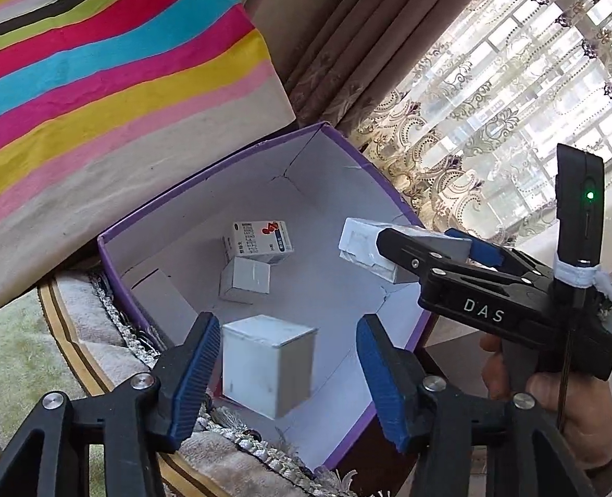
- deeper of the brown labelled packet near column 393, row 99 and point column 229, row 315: not visible
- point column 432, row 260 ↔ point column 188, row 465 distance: 6.1 inches
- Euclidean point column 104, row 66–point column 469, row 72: 37.5 inches
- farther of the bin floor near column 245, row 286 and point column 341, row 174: point column 341, row 174
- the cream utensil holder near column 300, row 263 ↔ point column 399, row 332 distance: no cream utensil holder in view
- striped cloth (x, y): column 57, row 48
